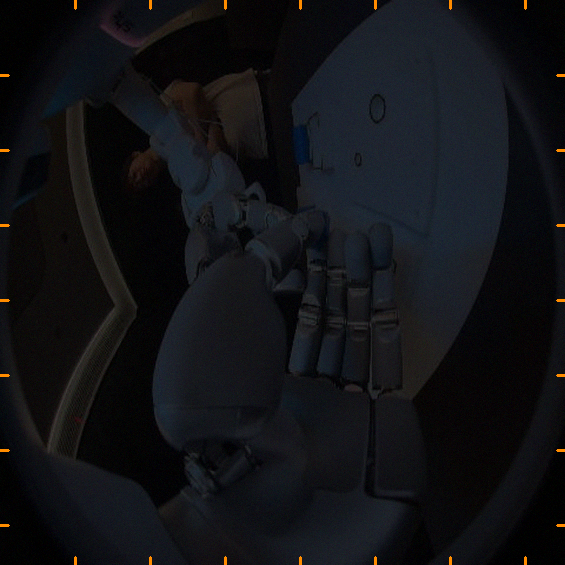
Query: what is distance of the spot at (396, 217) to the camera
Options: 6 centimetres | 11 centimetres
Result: 11 centimetres
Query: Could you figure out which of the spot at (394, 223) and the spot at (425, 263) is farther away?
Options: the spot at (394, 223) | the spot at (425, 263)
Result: the spot at (394, 223)
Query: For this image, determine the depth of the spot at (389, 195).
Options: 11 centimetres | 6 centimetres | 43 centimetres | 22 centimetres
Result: 11 centimetres
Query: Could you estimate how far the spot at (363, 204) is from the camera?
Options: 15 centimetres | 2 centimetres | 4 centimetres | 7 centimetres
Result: 15 centimetres
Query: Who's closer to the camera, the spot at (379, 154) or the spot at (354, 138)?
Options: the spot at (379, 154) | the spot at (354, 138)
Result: the spot at (379, 154)
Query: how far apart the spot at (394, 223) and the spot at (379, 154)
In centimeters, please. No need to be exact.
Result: 5 centimetres
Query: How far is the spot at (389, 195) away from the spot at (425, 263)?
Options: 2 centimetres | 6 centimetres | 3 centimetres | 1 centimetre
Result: 6 centimetres
